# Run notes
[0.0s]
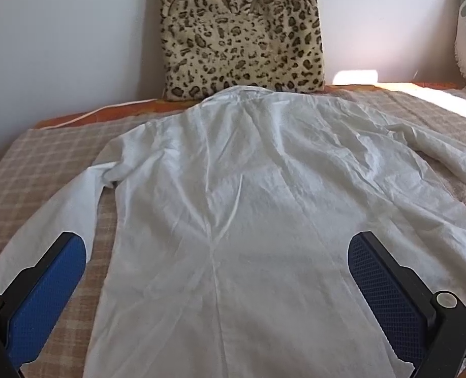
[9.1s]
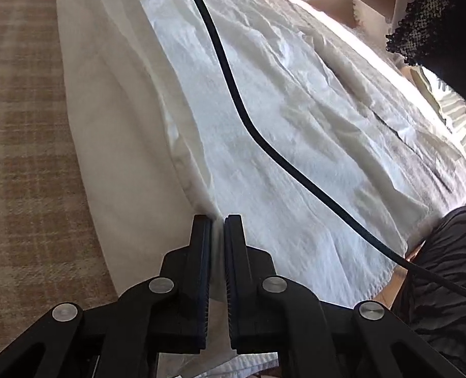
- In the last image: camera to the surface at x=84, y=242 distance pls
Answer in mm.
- 156 mm
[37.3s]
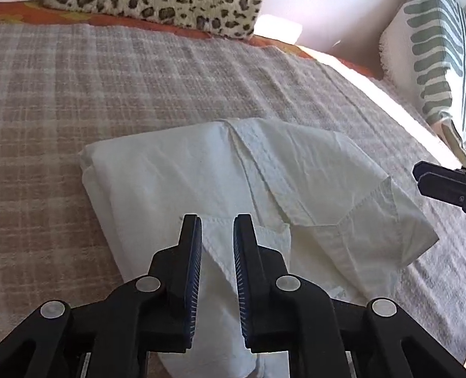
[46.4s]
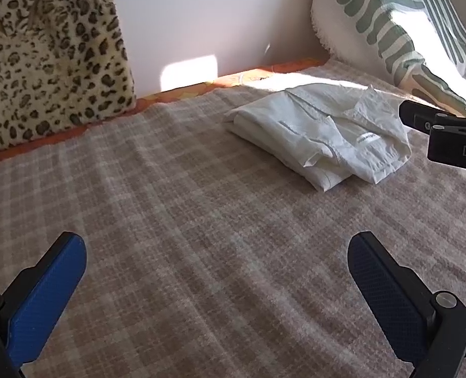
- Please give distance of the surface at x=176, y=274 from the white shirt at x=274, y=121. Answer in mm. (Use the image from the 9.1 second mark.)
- 234 mm
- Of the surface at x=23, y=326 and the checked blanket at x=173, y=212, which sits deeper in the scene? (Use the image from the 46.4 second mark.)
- the checked blanket at x=173, y=212
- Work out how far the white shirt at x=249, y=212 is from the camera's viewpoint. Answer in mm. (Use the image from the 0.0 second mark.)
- 364 mm
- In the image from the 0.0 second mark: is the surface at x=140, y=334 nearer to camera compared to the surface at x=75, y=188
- yes
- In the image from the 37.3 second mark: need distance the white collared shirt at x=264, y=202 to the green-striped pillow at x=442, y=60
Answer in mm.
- 817 mm
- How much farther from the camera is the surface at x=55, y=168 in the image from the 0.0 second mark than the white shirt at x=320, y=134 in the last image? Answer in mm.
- 111 mm
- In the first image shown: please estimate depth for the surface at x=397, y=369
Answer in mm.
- 202 mm
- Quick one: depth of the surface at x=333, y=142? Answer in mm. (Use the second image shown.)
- 320 mm
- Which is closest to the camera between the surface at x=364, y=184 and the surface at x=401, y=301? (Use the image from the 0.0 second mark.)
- the surface at x=401, y=301
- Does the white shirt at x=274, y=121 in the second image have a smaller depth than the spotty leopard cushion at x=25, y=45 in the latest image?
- yes
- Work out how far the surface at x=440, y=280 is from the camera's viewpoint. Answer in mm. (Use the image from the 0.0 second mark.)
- 258 mm
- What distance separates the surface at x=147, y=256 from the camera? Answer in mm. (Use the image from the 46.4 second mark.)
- 293 mm
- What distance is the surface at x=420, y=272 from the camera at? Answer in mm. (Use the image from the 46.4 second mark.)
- 269 mm
